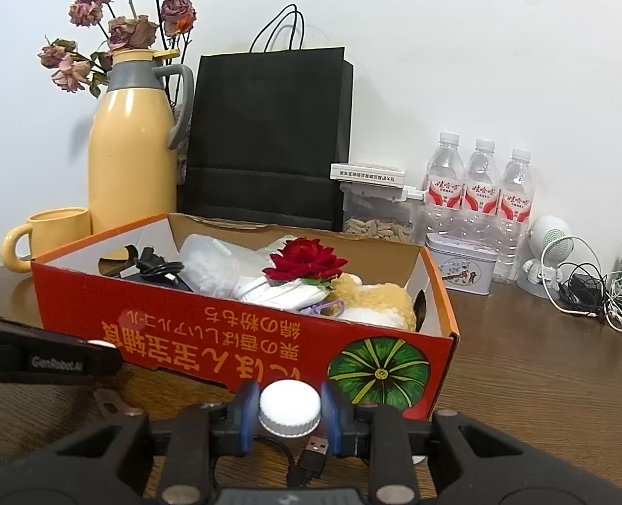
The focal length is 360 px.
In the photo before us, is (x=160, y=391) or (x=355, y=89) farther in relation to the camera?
(x=355, y=89)

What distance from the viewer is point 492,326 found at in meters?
0.383

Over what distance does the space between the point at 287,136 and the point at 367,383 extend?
0.423 meters

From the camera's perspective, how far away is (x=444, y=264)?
49.1 cm

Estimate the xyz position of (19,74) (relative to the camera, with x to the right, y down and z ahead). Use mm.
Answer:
(-889, -609, 767)

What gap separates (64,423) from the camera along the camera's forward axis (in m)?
0.170

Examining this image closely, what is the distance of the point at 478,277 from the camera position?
0.486 meters

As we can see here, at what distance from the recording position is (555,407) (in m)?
0.234

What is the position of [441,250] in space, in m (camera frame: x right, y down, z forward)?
(0.184, -0.006, 0.491)

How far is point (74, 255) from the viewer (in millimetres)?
295

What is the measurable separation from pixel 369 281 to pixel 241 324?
239 mm

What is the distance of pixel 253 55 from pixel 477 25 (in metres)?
0.397

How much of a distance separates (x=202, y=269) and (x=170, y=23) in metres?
0.427

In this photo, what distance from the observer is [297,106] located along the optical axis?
52.0 cm

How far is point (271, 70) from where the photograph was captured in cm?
52.2

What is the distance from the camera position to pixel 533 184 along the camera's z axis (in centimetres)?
52.1

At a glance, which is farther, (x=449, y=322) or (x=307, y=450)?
(x=449, y=322)

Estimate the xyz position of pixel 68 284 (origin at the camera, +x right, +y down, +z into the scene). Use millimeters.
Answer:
(-186, 19, 235)

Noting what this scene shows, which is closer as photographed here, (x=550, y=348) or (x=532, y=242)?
(x=550, y=348)

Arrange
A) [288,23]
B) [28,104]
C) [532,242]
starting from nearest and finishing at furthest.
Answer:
[532,242], [288,23], [28,104]

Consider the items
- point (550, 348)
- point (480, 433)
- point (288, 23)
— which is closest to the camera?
point (480, 433)

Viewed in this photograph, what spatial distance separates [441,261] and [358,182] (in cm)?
15.9

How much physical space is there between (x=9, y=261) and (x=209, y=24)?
577mm
